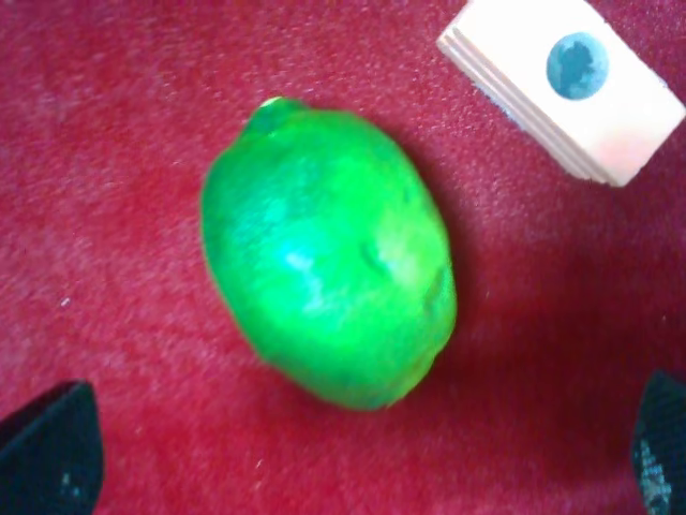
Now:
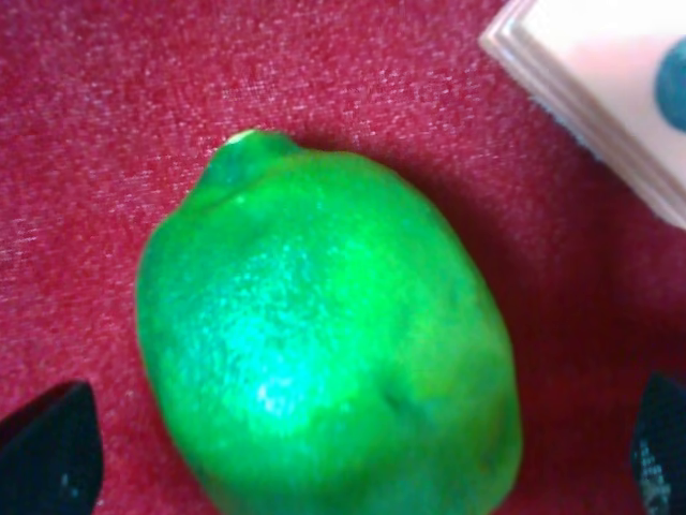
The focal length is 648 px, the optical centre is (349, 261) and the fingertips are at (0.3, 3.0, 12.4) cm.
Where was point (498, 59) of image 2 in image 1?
[449, 56]
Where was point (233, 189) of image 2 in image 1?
[267, 131]
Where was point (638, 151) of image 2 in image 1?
[541, 116]
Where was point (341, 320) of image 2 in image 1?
[336, 204]
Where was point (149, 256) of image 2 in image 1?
[210, 175]
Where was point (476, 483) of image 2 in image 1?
[421, 319]
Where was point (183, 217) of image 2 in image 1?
[235, 149]
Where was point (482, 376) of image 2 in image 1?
[426, 251]
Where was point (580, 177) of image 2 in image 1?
[511, 143]
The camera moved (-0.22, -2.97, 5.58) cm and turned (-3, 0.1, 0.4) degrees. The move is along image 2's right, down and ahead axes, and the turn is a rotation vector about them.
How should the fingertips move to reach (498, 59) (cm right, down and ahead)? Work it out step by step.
Match in image 1: (449, 56)
Lens distortion: small
With the camera's turn undone = (449, 56) rotated by (3, -0.1, -0.4) degrees = (448, 17)
Disparity in x = 448 - 498 = -50 px
Pixels from centre = 448 - 349 = 99 px
Depth = (focal length * move right - pixels from centre * move ahead) / disparity = (648 * (-0.22) - 99 * 5.58) / (-50) = (-142.56 - 552.42) / (-50) = -694.98 / (-50) = 13.9 cm
Right of the camera = (x - centre x) * depth / focal length = (498 - 349) * 13.9 / 648 = 3.2 cm
Down from the camera = (y - centre y) * depth / focal length = (59 - 261) * 13.9 / 648 = -4.3 cm
From the fingertips = (right, down, depth) - fingertips = (3.2, -4.3, 13.9) - (0.3, 3.0, 12.4) = (2.9, -7.3, 1.5) cm
Would the fingertips close on that exact spot? no
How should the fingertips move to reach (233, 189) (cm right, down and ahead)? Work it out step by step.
Match in image 1: (267, 131)
Lens distortion: small
With the camera's turn undone = (267, 131) rotated by (3, -0.1, -0.4) degrees = (264, 96)
Disparity in y = 96 - 189 = -93 px
Pixels from centre = 96 - 261 = -165 px
Depth = (focal length * move down - pixels from centre * move ahead) / disparity = (648 * (-2.97) - (-165) * 5.58) / (-93) = (-1924.56 - (-920.7)) / (-93) = -1003.86 / (-93) = 10.8 cm
Right of the camera = (x - centre x) * depth / focal length = (233 - 349) * 10.8 / 648 = -1.9 cm
Down from the camera = (y - centre y) * depth / focal length = (189 - 261) * 10.8 / 648 = -1.2 cm
From the fingertips = (right, down, depth) - fingertips = (-1.9, -1.2, 10.8) - (0.3, 3.0, 12.4) = (-2.2, -4.2, -1.6) cm
Would the fingertips close on that exact spot? no
